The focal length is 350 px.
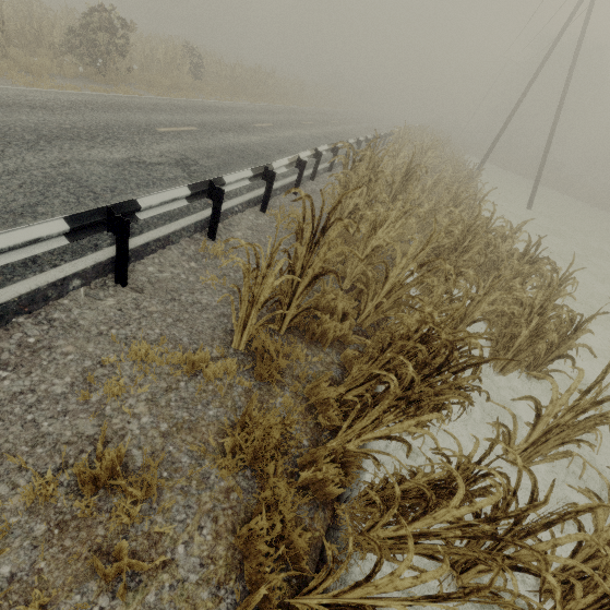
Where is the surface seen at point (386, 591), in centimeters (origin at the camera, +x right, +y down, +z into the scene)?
(46, 164, 205)

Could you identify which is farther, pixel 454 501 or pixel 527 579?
pixel 527 579

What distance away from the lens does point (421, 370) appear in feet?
11.0

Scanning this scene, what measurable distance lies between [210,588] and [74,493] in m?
1.13

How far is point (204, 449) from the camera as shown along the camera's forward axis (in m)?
2.91

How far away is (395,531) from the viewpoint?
2.86m

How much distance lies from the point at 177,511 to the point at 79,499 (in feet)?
2.20

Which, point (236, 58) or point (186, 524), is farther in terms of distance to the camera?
point (236, 58)

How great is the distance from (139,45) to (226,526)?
993 inches

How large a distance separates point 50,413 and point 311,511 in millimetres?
2293

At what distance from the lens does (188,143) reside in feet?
29.9

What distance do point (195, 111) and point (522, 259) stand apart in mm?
11970

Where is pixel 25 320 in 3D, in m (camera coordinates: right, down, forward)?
(-2.77, 0.15, 3.36)

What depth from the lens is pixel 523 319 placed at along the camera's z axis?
5796 millimetres

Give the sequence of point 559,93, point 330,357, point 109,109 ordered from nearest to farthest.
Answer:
point 330,357 < point 109,109 < point 559,93

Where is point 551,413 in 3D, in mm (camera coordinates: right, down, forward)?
(2690, 1179, 3943)

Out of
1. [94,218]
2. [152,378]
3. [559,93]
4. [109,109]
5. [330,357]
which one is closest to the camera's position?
[152,378]

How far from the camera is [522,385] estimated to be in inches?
248

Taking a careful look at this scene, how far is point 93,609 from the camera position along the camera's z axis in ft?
6.59

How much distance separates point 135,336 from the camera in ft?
12.1
